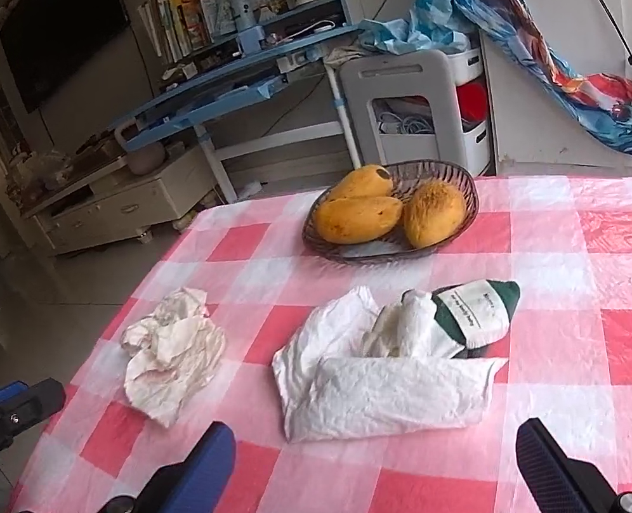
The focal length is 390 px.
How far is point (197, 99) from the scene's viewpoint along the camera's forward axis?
3.391 feet

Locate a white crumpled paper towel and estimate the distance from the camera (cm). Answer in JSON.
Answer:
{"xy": [374, 379], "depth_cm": 16.7}

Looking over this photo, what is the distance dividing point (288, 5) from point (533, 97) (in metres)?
0.81

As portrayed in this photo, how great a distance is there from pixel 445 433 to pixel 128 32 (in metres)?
1.95

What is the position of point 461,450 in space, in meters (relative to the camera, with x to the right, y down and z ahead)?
(0.064, 0.086, 0.151)

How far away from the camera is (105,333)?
338 millimetres

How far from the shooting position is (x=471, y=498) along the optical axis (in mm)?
131

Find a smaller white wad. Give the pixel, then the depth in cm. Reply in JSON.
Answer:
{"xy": [405, 321], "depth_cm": 17.3}

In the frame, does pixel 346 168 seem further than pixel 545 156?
Yes

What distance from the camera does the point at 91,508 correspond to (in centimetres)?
18.5

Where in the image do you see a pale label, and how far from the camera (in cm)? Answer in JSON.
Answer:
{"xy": [475, 309], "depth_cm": 18.6}

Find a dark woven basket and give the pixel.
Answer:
(438, 175)

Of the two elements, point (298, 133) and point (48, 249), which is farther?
point (48, 249)

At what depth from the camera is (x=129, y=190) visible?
4.867ft

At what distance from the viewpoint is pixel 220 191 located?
163.4cm

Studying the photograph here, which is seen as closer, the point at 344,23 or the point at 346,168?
the point at 344,23

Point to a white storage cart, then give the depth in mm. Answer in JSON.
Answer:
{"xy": [412, 99], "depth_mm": 996}

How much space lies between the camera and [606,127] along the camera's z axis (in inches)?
30.01

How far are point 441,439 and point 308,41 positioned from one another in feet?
2.85

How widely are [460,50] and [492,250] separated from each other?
828 mm

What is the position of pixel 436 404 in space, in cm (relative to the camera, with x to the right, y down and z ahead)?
(5.2, 6.4, 15.4)

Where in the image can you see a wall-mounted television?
(63, 10)

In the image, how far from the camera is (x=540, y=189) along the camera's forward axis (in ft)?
0.96
